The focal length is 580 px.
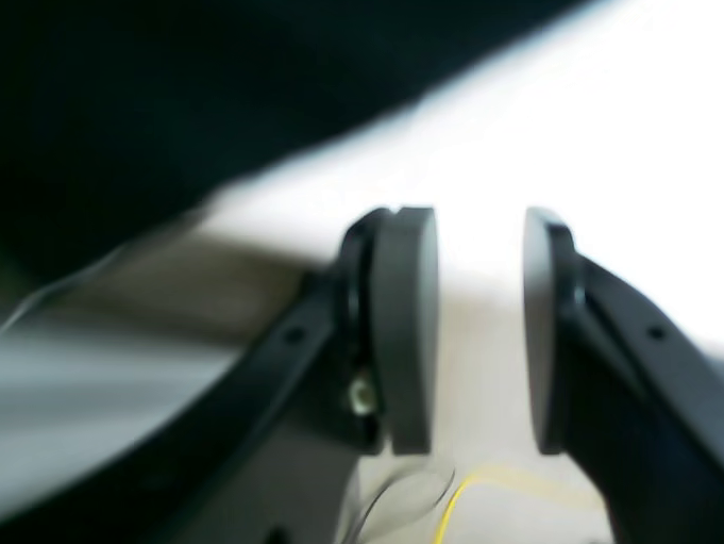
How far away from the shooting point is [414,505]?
0.893 meters

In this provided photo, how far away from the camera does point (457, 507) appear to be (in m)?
0.887

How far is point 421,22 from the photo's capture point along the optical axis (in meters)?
0.221

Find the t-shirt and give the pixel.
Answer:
[114, 23]

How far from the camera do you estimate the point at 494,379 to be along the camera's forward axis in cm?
92.4

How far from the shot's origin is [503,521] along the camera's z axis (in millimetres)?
879
